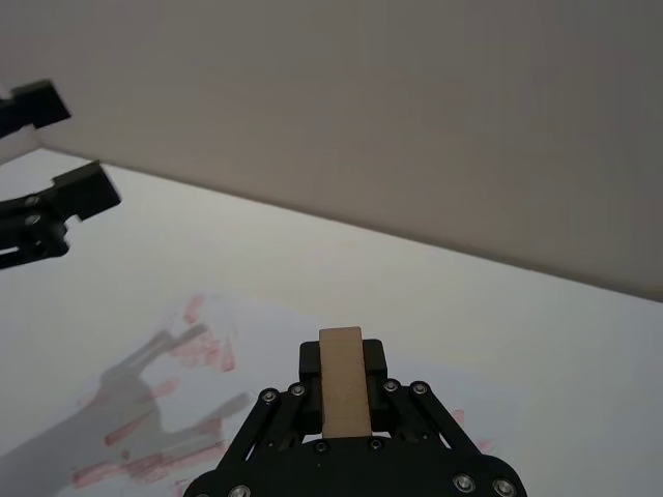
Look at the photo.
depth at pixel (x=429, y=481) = 3.8 inches
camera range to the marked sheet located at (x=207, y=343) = 13.3 inches
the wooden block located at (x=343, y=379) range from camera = 5.9 inches
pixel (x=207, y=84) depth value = 17.5 inches
